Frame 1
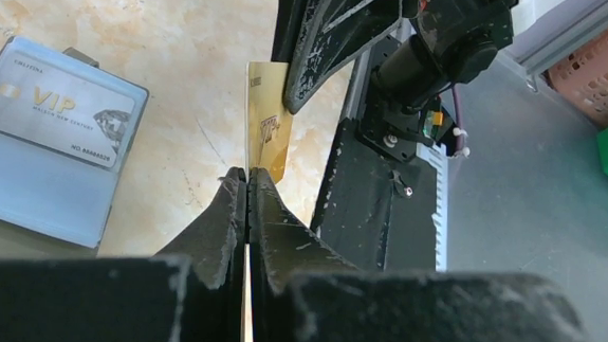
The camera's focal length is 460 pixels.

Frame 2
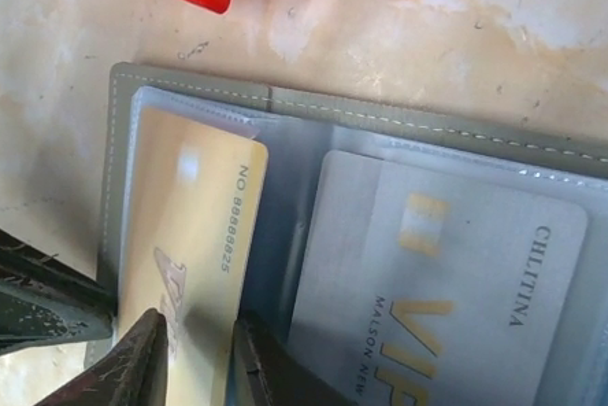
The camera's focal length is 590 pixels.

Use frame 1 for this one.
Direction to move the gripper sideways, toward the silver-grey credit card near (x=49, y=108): left.
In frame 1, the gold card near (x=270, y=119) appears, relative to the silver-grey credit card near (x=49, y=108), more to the right.
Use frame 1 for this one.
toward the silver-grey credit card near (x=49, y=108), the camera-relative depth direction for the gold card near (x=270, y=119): farther
